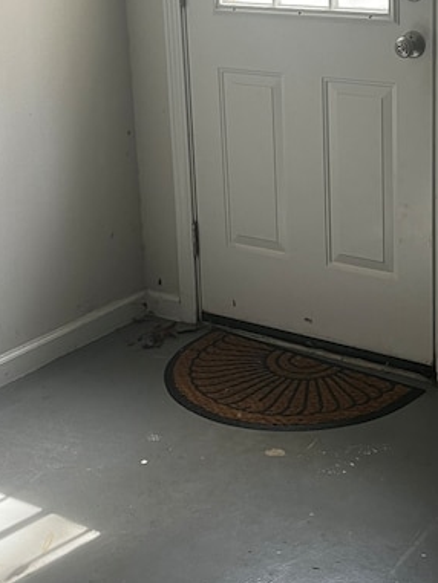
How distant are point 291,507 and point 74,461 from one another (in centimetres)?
59

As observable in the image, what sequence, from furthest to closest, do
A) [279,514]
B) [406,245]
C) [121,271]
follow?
[121,271]
[406,245]
[279,514]

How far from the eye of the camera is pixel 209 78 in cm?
324

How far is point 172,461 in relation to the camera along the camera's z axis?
2773mm

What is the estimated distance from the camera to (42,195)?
3.24m

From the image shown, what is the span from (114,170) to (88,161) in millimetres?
115

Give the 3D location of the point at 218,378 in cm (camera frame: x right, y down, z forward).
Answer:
(0, 24, 317)

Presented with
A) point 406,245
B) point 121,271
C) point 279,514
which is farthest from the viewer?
point 121,271

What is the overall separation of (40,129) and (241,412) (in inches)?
39.3

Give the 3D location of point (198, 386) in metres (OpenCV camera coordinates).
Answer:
(-0.06, 0.26, 3.13)

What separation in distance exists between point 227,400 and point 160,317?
0.66 meters

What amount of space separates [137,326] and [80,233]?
0.38m

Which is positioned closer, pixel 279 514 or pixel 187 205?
pixel 279 514

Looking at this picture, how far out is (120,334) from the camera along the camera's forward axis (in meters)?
3.53

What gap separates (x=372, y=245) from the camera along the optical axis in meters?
3.06

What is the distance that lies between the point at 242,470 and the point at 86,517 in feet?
1.27

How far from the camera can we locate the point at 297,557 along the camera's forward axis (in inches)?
93.5

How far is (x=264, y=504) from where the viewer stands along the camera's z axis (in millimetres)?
2568

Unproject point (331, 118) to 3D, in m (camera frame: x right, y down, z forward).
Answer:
(0.31, -0.48, 3.02)

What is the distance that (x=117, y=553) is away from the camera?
7.98ft

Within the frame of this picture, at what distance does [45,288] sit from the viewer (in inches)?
131

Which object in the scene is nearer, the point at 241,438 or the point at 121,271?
the point at 241,438
